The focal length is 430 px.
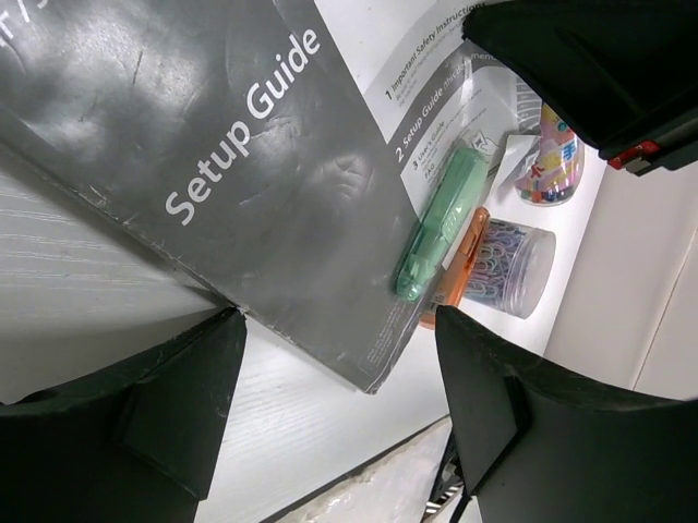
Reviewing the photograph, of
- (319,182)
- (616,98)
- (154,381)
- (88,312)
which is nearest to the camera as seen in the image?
(154,381)

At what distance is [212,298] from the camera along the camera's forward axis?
5.51 inches

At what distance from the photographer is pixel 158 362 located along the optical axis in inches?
3.68

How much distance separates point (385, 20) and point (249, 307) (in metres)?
0.110

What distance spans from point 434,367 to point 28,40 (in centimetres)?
29.7

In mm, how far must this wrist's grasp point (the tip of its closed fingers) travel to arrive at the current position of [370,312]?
51

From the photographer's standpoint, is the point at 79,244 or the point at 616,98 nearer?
the point at 79,244

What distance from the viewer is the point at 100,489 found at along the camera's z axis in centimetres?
6.9

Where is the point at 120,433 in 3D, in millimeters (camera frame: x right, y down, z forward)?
(-40, 29, 73)

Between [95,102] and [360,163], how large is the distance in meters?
0.091

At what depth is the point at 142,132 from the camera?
0.321 ft

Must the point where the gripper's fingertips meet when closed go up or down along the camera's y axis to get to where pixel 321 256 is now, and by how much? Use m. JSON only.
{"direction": "up", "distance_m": 0.020}

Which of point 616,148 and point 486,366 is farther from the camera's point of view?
point 616,148

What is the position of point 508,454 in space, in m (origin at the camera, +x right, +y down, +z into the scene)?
(0.029, 0.035, 0.078)

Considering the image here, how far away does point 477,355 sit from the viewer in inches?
3.82

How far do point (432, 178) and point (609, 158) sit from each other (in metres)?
0.076

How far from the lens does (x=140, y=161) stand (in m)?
0.099

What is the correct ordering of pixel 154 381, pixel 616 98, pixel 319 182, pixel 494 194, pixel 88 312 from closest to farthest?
pixel 154 381 → pixel 88 312 → pixel 319 182 → pixel 616 98 → pixel 494 194

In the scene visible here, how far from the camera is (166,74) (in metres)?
0.098

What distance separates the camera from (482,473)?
95 millimetres

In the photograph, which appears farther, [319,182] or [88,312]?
[319,182]

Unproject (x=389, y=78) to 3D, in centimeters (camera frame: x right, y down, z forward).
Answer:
(1.4, -7.0, 15.8)

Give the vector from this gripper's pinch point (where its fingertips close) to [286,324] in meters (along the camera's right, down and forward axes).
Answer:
(-0.018, 0.005, 0.008)

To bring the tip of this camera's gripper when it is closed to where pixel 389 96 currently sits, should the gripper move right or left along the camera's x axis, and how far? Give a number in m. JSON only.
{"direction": "right", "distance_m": 0.020}

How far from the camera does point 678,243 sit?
24.81 inches

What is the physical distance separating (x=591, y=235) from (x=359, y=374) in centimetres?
62.5

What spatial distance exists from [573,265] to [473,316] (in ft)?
1.422
